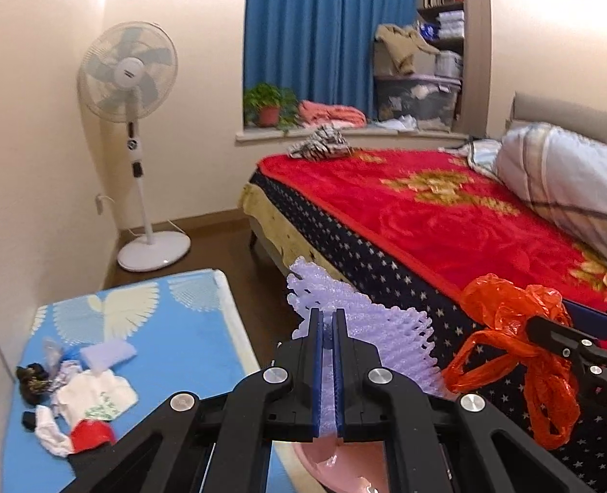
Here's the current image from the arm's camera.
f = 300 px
which nearer the spot at (x=82, y=306) or the spot at (x=327, y=479) = spot at (x=327, y=479)
which nearer the spot at (x=355, y=432) or the standing fan = spot at (x=355, y=432)
blue mat (x, y) = (x=173, y=339)
the red blanket at (x=450, y=227) range from camera (cm) = 52
3D distance between the spot at (x=527, y=279) and the pink basin at (x=343, y=474) (cm) = 38
